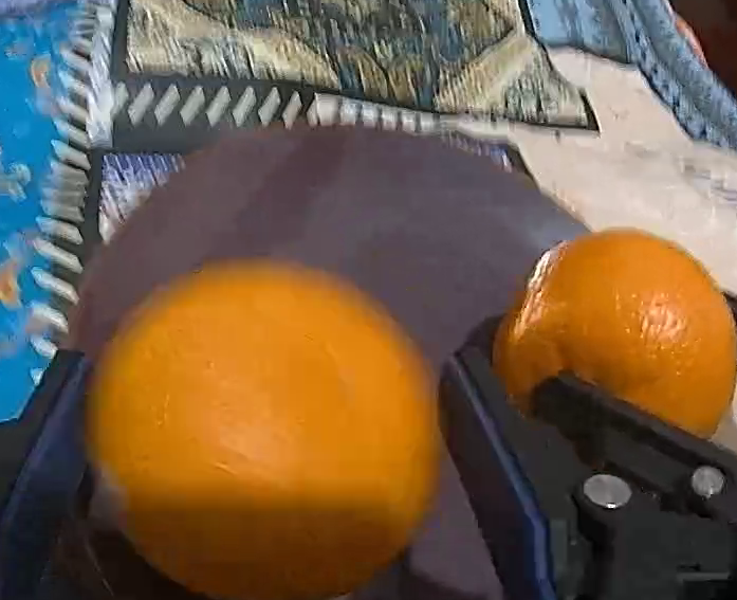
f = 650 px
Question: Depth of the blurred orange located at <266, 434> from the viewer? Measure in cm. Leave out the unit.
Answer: 8.9

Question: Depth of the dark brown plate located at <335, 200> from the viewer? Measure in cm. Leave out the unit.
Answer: 20.5

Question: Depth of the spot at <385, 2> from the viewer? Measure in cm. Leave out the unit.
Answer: 32.8

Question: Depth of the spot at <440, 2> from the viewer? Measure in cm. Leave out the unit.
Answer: 34.4

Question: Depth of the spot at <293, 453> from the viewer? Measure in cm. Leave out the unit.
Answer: 8.9

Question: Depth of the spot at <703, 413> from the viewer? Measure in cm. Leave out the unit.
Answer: 14.6

